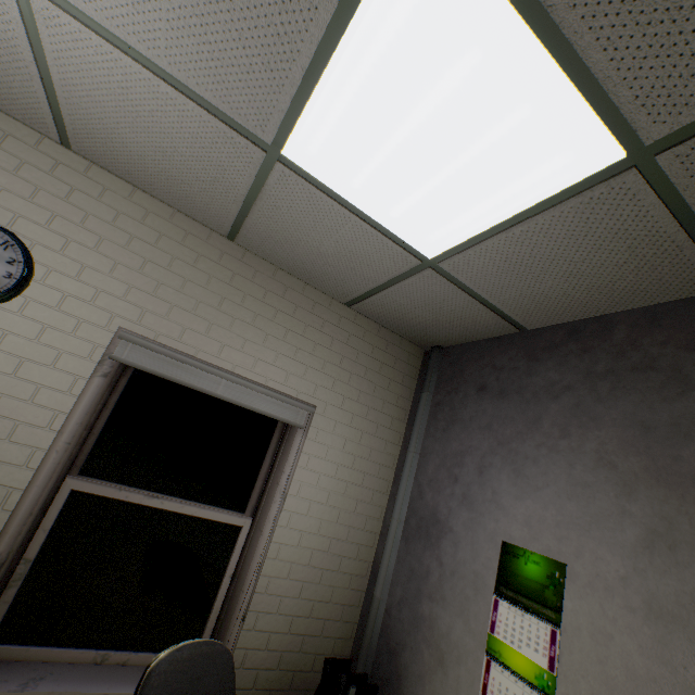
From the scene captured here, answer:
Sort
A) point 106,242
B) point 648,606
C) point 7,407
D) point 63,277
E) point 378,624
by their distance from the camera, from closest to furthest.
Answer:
1. point 648,606
2. point 7,407
3. point 63,277
4. point 106,242
5. point 378,624

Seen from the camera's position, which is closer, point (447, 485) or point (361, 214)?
point (361, 214)

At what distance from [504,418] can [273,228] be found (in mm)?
1890

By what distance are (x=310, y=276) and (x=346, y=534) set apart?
194cm

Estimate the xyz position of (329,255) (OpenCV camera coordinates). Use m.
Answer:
(-0.12, -0.59, 2.25)

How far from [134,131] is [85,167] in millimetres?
608

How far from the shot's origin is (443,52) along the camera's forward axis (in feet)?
3.46

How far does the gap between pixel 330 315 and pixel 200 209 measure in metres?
1.17

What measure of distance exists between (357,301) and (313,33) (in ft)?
5.78

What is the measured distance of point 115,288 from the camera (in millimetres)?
2078

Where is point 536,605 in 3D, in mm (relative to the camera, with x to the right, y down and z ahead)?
(893, 1215, 1637)

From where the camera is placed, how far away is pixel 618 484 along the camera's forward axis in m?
1.58

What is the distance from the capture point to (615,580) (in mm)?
1453

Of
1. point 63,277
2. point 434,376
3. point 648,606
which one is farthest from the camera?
point 434,376

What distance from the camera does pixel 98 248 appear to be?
206 cm

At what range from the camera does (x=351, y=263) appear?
2.25 metres

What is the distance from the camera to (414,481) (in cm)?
264

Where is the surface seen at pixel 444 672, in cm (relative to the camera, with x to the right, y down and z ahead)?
(52, 175, 187)

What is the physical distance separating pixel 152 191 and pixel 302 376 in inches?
60.7

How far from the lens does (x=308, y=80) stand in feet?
4.17

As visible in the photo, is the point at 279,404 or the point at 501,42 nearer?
the point at 501,42

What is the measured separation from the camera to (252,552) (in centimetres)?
225

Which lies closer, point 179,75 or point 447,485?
point 179,75
